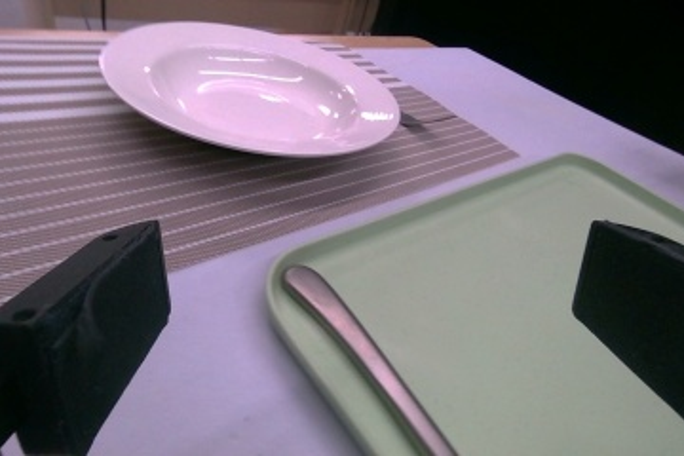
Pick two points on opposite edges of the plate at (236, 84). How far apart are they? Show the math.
Physical size ≈ 20.3 cm
Opposite edges: (102, 56), (396, 124)
Size in the image = sqrt((396 - 102)^2 + (124 - 56)^2) = 302 px
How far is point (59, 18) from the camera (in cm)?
133.8
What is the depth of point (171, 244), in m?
0.208
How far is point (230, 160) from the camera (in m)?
0.274
